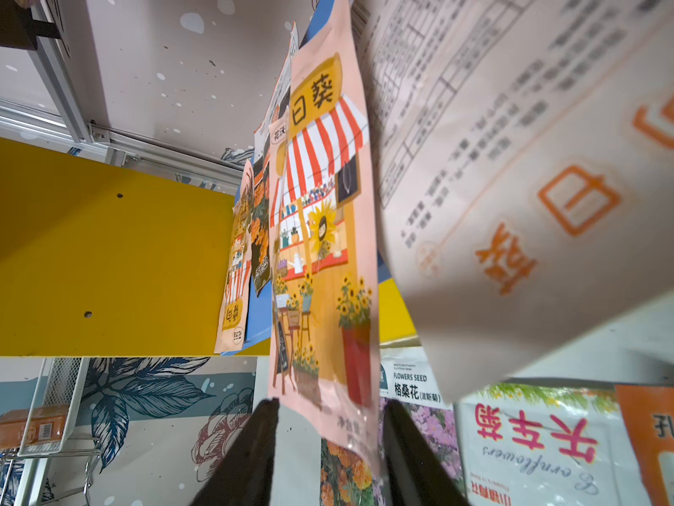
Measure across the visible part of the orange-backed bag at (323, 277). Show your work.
Physical size ≈ 17.3 cm
Edges: (323, 437), (325, 25)
Size in pixels = √((325 − 323)² + (437 − 25)²) = 412 px
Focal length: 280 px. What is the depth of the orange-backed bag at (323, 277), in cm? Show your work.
Depth = focal length × physical size / size in pixels = 280 × 17.3 / 412 = 11.8 cm
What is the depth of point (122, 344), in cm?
28.3
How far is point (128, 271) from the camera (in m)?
0.306
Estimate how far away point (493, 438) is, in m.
0.189
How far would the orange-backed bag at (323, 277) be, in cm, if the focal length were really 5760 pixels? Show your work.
Depth = focal length × physical size / size in pixels = 5760 × 17.3 / 412 = 241.9 cm
